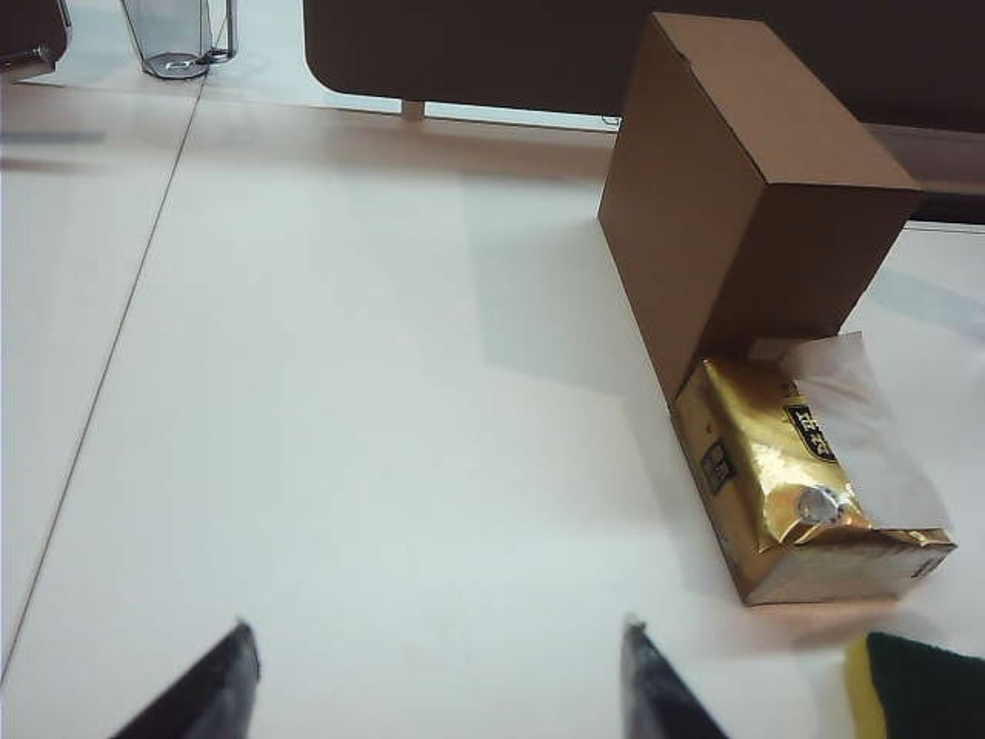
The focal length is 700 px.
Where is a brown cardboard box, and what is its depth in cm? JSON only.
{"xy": [754, 211], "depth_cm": 36.7}
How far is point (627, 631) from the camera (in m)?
0.36
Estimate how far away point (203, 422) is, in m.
0.41
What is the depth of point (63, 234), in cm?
51.1
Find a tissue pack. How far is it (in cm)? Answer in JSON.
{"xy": [798, 538], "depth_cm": 34.7}
